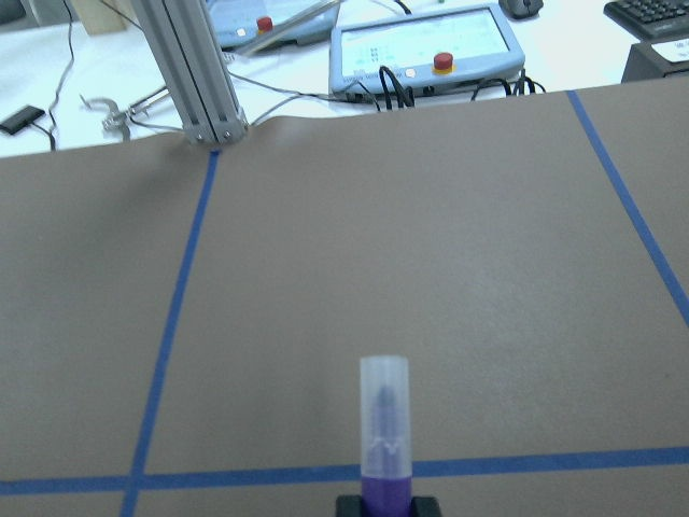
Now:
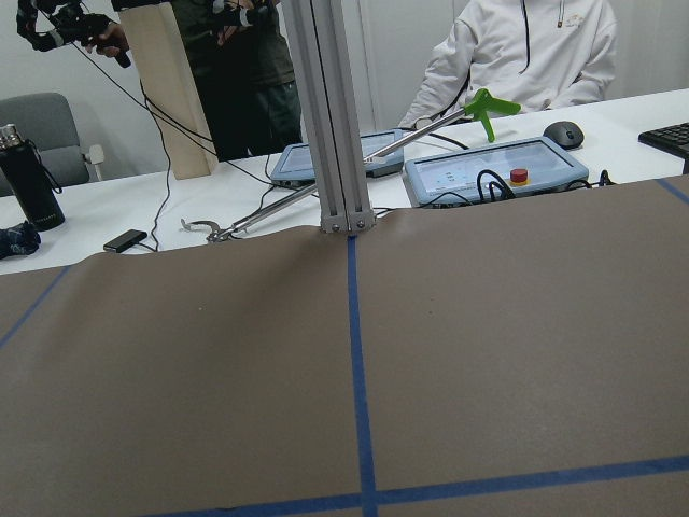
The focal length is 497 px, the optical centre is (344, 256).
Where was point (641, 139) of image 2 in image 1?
[606, 10]
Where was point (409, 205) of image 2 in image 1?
[325, 89]
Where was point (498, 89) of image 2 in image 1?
out of view
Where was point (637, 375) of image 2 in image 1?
[435, 359]
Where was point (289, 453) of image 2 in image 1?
[77, 424]
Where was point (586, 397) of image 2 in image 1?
hidden
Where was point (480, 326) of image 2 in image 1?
[307, 284]
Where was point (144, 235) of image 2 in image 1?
[41, 113]
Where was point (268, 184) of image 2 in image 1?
hidden
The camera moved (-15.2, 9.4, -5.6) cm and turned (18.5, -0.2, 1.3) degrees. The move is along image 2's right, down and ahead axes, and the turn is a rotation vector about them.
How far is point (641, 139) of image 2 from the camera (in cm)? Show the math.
Match in image 1: (606, 10)
Lens distortion: small
With the camera's turn undone = (606, 10) rotated by (-18.5, 0.2, -1.3) degrees = (579, 182)
Disparity in x = 579 − 641 = -62 px
Pixels from centre = 579 − 344 = 235 px
Depth = (focal length × move right − pixels from centre × move ahead) ÷ disparity = (497 × (-15.2) − 235 × (-5.6)) ÷ (-62) = (-7554.4 − (-1316)) ÷ (-62) = -6238.4 ÷ (-62) = 100.6 cm
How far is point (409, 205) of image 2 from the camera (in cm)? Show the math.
Match in image 1: (325, 89)
Lens distortion: small
With the camera's turn undone = (325, 89) rotated by (-18.5, 0.2, -1.3) degrees = (326, 256)
Disparity in x = 326 − 409 = -83 px
Pixels from centre = 326 − 344 = -18 px
Depth = (focal length × move right − pixels from centre × move ahead) ÷ disparity = (497 × (-15.2) − (-18) × (-5.6)) ÷ (-83) = (-7554.4 − 100.8) ÷ (-83) = -7655.2 ÷ (-83) = 92.2 cm
